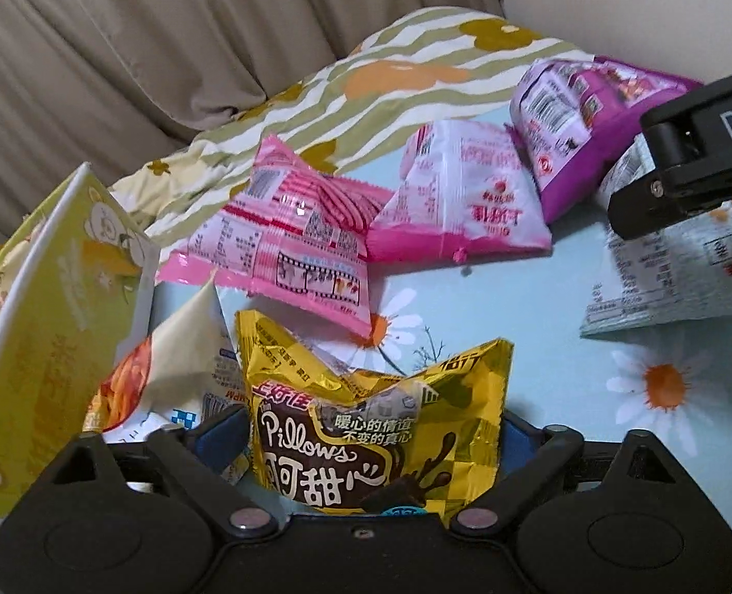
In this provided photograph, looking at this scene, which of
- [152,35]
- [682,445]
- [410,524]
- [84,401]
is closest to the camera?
[410,524]

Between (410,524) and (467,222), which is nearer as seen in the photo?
(410,524)

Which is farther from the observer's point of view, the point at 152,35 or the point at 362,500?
the point at 152,35

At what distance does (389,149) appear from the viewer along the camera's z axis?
23.26 inches

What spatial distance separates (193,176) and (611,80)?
0.92 metres

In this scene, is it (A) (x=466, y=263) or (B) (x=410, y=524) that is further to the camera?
(A) (x=466, y=263)

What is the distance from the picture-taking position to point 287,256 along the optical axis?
18.8 cm

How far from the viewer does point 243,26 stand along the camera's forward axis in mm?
920

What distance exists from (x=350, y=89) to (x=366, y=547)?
35.55 inches

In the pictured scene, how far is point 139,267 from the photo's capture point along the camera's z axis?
28.8 centimetres

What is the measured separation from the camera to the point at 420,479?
0.381ft

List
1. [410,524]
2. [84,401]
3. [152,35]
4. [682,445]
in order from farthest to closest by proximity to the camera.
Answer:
[152,35], [84,401], [682,445], [410,524]

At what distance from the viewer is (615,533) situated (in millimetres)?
46

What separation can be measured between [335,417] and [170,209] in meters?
0.89

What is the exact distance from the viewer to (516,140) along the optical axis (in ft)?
0.65

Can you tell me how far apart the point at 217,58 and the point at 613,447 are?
4.330 ft

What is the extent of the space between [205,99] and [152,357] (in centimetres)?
121.1

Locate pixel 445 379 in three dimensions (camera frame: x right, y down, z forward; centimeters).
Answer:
(2.5, 2.6, 11.8)

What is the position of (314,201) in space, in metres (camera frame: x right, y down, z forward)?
(-0.025, -0.047, 0.185)

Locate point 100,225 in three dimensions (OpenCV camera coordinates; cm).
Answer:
(-20.7, -6.0, 24.7)

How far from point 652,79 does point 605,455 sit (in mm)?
178

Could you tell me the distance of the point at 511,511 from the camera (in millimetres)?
60

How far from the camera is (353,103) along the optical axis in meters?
0.76
